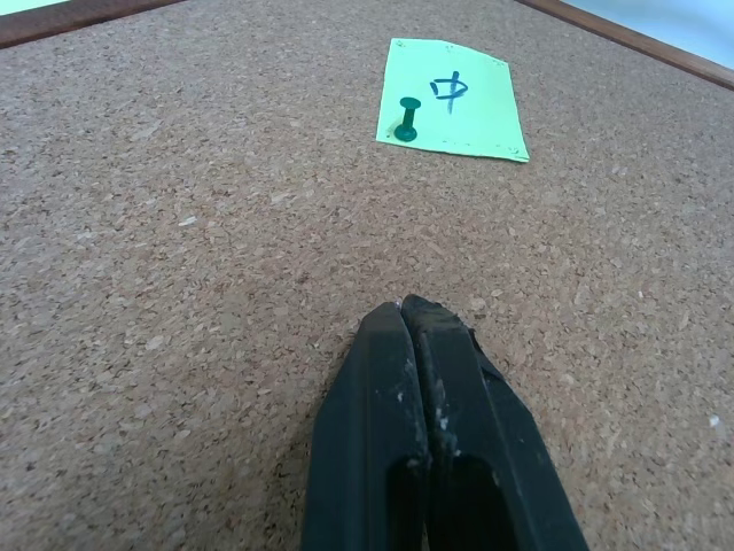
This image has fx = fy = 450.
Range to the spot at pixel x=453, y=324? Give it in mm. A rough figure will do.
85
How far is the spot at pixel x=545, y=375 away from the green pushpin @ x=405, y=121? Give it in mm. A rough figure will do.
90
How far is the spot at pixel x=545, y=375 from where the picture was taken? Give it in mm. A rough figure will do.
102
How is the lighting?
Fairly even, soft light
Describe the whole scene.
A speckled brown cork board with a wooden frame fills most of the view. A light green paper note with a dark handwritten mark is pinned to it. The dark jaws of a gripper reach in from the bottom edge, closed together.
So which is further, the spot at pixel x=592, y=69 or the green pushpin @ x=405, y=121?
spot at pixel x=592, y=69
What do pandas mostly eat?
Bamboo
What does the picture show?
A closed dark gripper is over a cork board that has a green note pinned to it.
